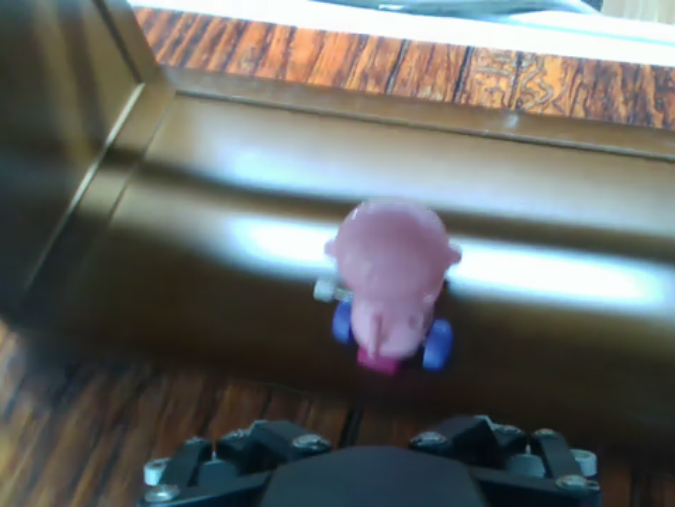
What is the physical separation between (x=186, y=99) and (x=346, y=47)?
0.12m

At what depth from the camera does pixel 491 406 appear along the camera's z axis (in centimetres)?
31.1

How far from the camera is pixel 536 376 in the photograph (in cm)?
31.3

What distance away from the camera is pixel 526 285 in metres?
0.34

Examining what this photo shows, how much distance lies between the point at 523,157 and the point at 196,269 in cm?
20.4

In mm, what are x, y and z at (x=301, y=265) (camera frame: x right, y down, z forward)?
(-20, 7, 358)

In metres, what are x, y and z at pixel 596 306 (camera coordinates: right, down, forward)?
(0.136, 0.028, 0.325)

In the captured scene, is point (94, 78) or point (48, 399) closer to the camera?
point (48, 399)

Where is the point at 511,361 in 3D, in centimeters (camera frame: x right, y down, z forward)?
(8.8, 5.5, 31.9)

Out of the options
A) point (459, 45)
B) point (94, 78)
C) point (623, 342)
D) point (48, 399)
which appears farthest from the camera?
point (459, 45)

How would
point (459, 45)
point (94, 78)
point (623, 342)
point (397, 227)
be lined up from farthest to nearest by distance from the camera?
1. point (459, 45)
2. point (94, 78)
3. point (623, 342)
4. point (397, 227)

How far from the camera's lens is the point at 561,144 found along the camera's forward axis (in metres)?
0.38

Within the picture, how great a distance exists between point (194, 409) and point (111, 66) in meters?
0.22

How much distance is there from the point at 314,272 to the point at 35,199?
0.514 feet

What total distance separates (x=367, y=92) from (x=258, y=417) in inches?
8.58

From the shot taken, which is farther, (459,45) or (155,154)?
(459,45)

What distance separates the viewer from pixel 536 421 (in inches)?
12.02

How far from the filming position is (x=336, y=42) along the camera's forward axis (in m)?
0.46

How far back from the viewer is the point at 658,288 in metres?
0.33

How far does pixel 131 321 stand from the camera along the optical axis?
13.96 inches

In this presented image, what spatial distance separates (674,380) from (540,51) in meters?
0.25

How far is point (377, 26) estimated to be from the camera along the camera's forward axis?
1.535 ft

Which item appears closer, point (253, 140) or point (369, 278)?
point (369, 278)
